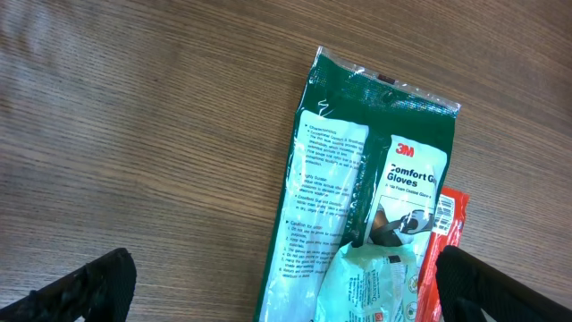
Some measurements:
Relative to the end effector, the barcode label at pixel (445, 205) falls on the right.
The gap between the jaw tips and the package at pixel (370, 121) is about 147 mm.
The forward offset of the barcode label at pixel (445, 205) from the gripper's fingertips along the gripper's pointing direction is 128 mm.
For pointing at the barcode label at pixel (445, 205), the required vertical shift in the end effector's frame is down.
